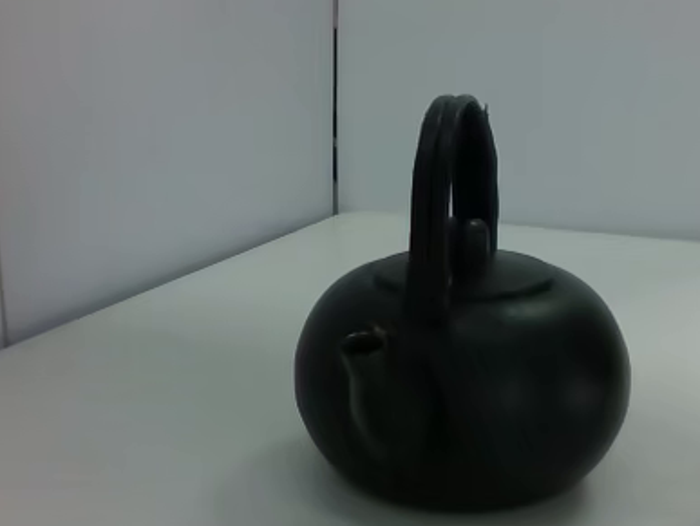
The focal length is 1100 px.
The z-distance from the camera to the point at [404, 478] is 405 millimeters.
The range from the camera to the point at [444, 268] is 397 millimeters.
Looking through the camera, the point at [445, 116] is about 412 millimeters away.
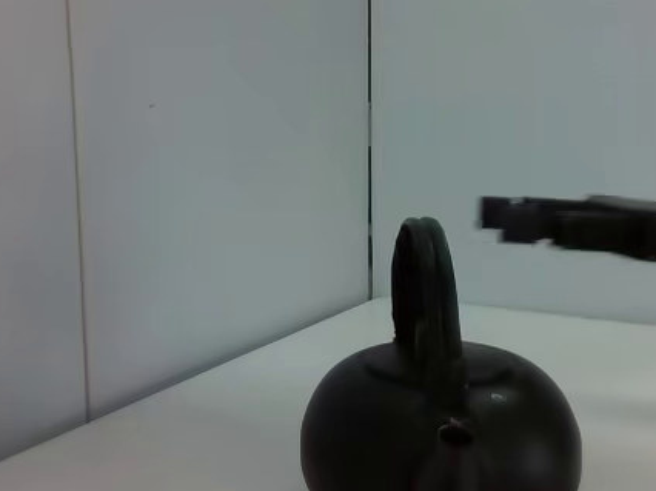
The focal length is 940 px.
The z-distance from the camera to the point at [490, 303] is 946 millimeters.
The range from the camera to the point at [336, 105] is 901 millimeters.
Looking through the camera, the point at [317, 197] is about 886 millimeters away.
